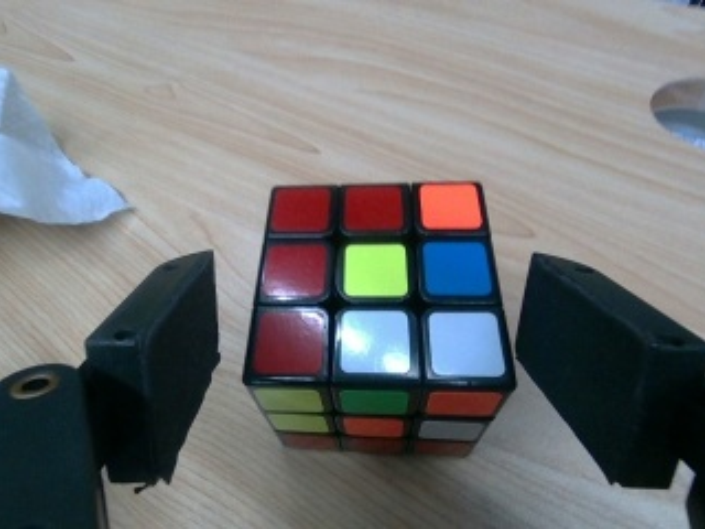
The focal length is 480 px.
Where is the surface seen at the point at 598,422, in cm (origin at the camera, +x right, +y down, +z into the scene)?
(4.0, 2.6, 8.1)

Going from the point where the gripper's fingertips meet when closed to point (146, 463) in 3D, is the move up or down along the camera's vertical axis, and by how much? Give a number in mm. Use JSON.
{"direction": "down", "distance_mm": 24}

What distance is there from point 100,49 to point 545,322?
300 millimetres

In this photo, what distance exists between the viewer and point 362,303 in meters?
0.086

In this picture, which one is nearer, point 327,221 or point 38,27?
point 327,221

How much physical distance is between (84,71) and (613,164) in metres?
0.279

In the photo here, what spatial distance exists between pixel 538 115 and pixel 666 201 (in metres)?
0.065

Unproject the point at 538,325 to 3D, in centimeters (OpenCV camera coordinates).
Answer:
(3.7, 1.2, 9.7)

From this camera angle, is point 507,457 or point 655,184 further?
point 655,184

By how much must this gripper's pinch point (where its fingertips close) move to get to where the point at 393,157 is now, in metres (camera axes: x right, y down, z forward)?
(0.016, -0.054, 0.100)

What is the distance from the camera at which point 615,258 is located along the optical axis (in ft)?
0.583

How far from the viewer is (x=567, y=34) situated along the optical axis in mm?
260

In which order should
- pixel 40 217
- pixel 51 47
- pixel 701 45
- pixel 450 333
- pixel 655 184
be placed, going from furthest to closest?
pixel 51 47
pixel 701 45
pixel 655 184
pixel 40 217
pixel 450 333

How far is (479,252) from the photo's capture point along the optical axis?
0.297 ft

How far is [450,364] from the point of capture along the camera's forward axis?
3.12 inches

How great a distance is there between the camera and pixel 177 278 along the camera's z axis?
0.084 meters

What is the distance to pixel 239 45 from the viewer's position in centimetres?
27.2

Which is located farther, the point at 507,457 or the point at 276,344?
the point at 507,457

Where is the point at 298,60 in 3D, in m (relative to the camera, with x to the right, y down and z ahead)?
(-0.030, -0.111, 0.260)

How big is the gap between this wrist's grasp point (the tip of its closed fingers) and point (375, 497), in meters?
0.064

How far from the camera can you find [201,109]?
0.788 feet

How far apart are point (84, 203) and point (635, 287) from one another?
213 mm

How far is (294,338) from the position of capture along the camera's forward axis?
0.273ft

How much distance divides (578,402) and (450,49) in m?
0.221

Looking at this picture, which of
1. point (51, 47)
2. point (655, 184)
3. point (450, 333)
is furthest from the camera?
point (51, 47)

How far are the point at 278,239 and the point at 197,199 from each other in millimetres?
123

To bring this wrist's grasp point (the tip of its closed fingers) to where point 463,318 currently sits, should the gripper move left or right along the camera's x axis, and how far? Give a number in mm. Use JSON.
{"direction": "right", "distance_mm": 18}
